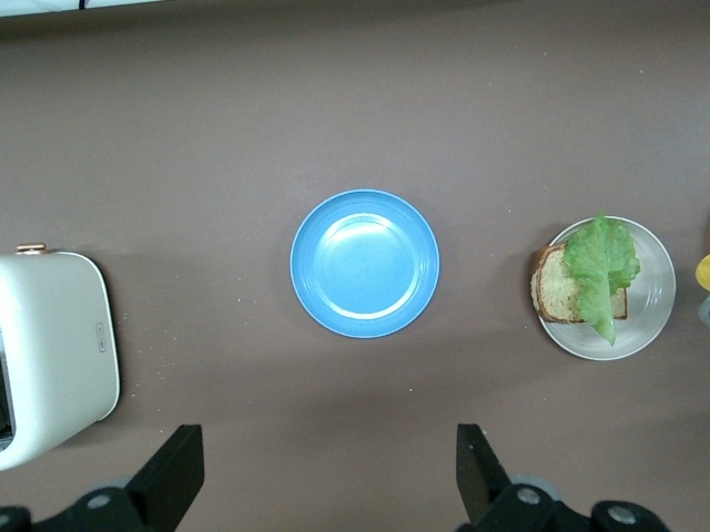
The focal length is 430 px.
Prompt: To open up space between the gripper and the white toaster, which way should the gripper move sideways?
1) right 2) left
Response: 1)

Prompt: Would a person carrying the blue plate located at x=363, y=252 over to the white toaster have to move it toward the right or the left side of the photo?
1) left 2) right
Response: 1)

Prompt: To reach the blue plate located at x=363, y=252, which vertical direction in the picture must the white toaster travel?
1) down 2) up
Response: 2)

